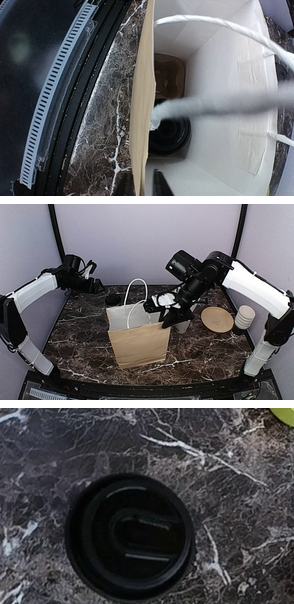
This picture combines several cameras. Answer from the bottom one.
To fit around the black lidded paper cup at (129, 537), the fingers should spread 8.1 cm.
